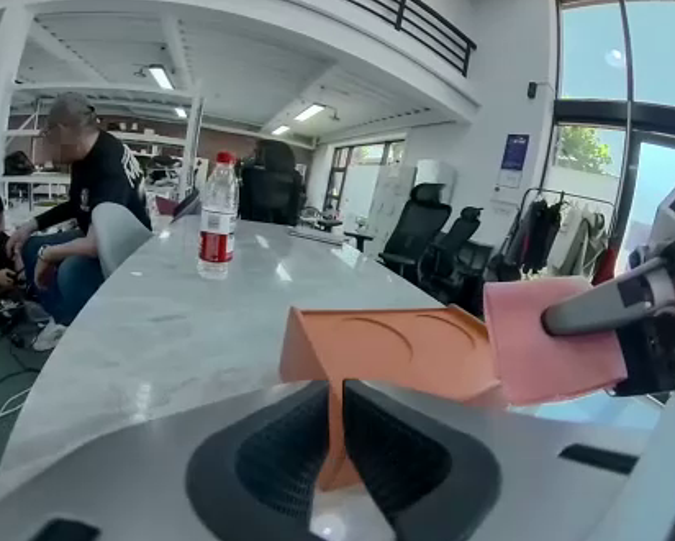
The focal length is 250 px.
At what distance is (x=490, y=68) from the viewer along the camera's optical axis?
2.465 meters

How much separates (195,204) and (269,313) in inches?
38.41

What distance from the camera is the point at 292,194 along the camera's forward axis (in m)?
1.350

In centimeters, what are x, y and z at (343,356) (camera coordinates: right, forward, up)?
(0.5, 20.1, -7.2)

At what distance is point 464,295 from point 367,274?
7.966 ft

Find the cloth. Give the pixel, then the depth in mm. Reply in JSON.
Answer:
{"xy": [525, 359], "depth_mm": 157}

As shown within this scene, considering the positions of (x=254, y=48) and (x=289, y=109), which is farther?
(x=289, y=109)

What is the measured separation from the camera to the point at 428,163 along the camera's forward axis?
3172 millimetres

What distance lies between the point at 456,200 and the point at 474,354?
3420 millimetres

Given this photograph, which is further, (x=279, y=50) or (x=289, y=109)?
(x=289, y=109)

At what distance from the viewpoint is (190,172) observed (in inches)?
82.16

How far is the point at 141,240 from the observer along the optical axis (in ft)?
2.274

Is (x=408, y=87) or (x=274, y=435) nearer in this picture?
(x=274, y=435)

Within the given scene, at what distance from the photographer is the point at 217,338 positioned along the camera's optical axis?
28.1 cm

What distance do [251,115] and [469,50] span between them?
4.437 metres

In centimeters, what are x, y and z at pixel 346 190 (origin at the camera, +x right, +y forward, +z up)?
(19.8, 516.5, 171.7)

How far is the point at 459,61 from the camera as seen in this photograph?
261.6cm

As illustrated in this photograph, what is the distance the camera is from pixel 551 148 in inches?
87.49
